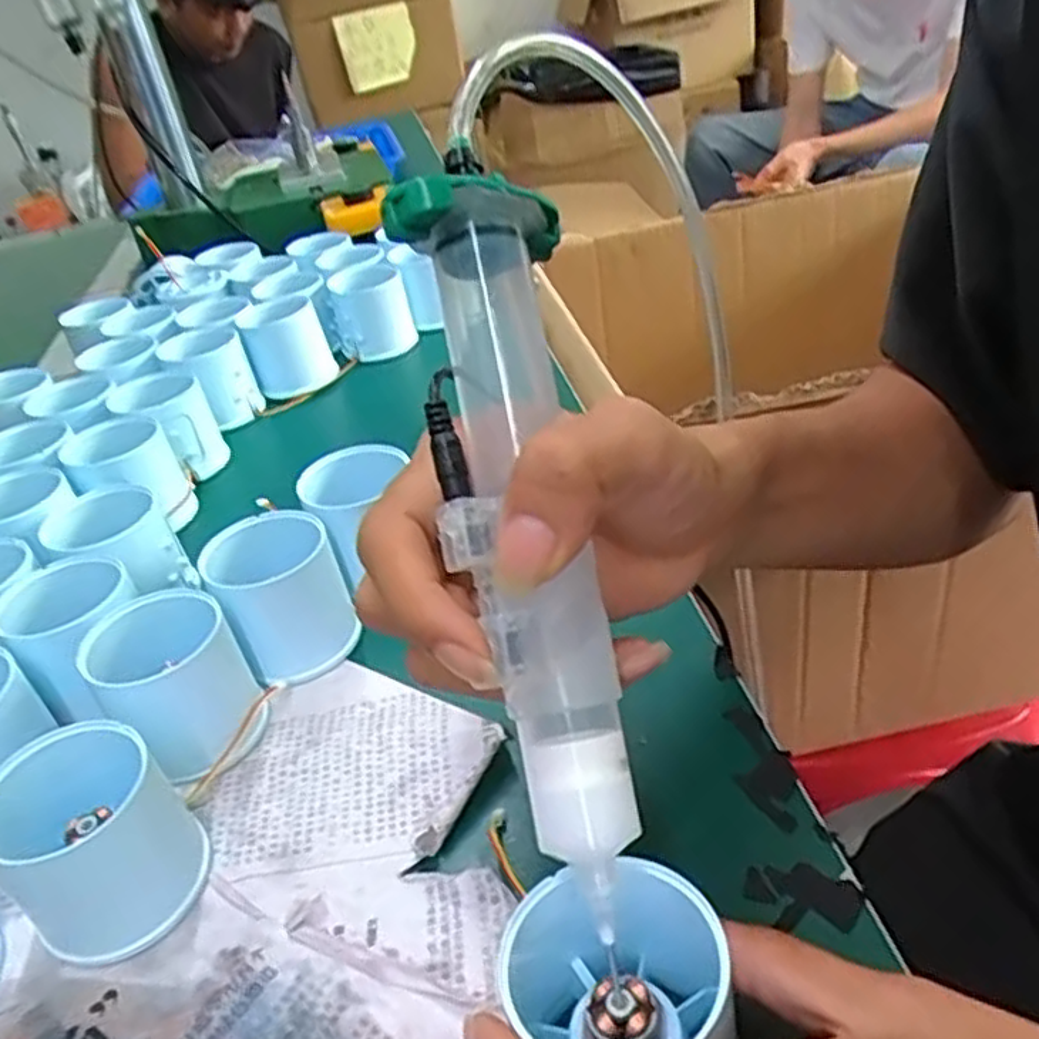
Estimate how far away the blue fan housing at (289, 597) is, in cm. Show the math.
Opposite edges: (244, 518), (323, 673)
Real size ≈ 7.2 cm
Size in the image = √((323 − 244)² + (673 − 518)²) = 174 px
Focal length ≈ 870 px
Depth = focal length × real size / size in the image = 870 × 7.2 / 174 = 36.0 cm
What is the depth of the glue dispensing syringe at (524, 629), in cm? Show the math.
Opposite edges: (465, 170), (616, 980)
Real size ≈ 20.4 cm
Size in the image = √((616 − 465)² + (980 − 170)²) = 824 px
Depth = focal length × real size / size in the image = 870 × 20.4 / 824 = 21.5 cm
